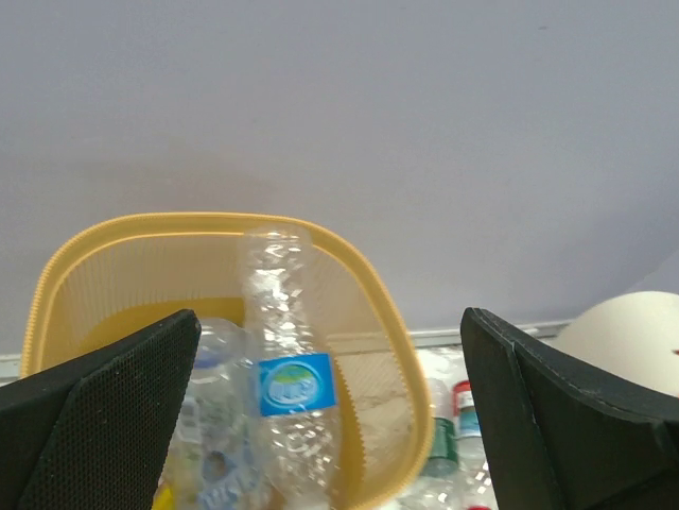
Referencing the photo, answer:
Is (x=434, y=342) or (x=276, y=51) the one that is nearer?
(x=276, y=51)

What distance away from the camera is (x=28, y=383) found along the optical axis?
0.088 meters

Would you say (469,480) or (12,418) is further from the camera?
(469,480)

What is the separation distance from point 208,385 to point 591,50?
0.447 m

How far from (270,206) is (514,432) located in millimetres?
396

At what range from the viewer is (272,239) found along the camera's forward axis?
366 mm

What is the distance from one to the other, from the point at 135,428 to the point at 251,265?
255 millimetres

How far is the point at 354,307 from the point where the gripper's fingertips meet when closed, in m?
0.253

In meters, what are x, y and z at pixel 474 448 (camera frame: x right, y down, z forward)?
(0.182, 0.261, 0.609)

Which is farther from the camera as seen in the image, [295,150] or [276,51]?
[295,150]

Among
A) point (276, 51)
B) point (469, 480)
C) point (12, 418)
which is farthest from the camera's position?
point (469, 480)

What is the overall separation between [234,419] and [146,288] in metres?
0.136

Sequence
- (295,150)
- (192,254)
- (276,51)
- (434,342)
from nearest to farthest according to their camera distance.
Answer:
1. (276,51)
2. (192,254)
3. (295,150)
4. (434,342)

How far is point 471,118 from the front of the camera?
1.482ft

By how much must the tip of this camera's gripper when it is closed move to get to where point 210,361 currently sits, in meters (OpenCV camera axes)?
(-0.091, 0.058, 0.189)

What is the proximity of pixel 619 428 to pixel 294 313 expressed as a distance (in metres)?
0.292

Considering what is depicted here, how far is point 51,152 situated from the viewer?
36.9cm

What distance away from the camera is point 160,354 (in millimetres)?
119

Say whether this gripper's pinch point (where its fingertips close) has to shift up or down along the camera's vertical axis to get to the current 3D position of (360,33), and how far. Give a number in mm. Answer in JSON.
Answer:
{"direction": "up", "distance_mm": 192}

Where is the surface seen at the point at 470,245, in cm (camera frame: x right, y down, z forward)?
(18.1, -1.2, 63.2)

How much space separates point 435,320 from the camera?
0.777m

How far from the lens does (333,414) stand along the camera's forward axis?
330mm

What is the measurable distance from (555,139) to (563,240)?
0.784 feet

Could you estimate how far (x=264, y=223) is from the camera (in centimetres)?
37.9

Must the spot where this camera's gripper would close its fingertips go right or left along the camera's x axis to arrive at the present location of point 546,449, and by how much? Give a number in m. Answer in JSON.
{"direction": "right", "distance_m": 0.044}

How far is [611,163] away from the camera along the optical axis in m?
0.575

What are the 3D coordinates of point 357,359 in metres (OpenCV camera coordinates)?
(0.015, 0.087, 0.383)
